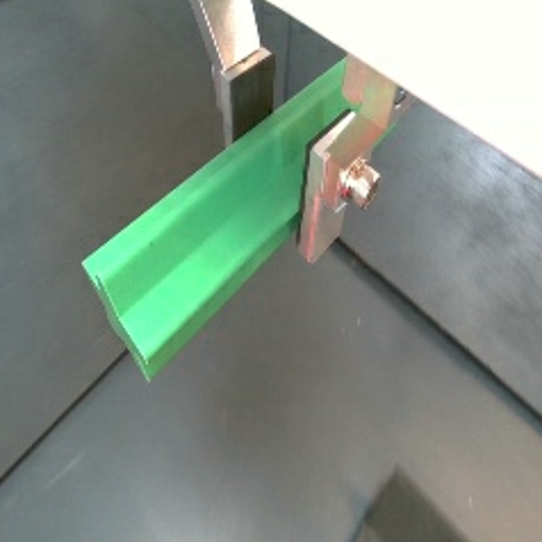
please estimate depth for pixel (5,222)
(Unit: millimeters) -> 243
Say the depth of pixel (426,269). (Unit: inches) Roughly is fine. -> 13
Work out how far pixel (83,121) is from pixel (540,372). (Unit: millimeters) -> 395
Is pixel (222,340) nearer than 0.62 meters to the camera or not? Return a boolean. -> true
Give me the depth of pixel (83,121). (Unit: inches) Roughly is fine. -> 11
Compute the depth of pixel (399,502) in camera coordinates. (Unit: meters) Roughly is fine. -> 0.24
